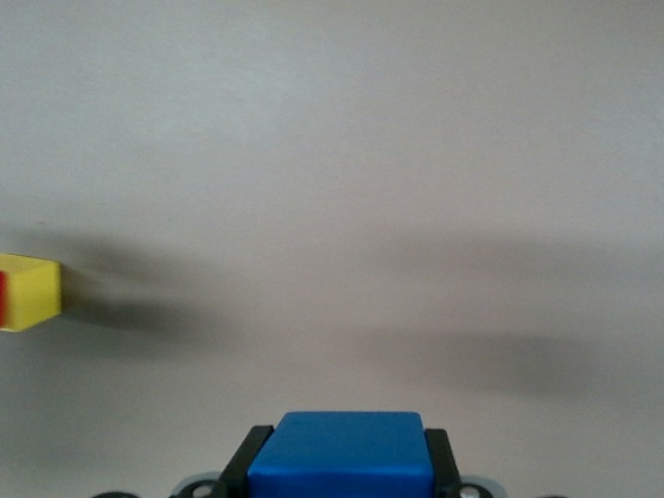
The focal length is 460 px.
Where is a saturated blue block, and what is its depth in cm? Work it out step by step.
Location: (340, 483)
Opposite edges: (250, 490), (433, 490)
Apparent size = 433 - 250 = 183 px
Actual size: about 4.9 cm
Distance from the camera = focal length * actual size / apparent size = 460 * 4.9 / 183 = 12.3 cm
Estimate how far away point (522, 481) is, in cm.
43.2
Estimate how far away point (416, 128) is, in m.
0.36
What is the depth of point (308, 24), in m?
0.34
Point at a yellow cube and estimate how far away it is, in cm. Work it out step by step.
Location: (30, 281)
Opposite edges: (30, 257), (30, 325)
Apparent size = 325 - 257 = 68 px
Actual size: about 5.7 cm
Distance from the camera = focal length * actual size / apparent size = 460 * 5.7 / 68 = 38.6 cm
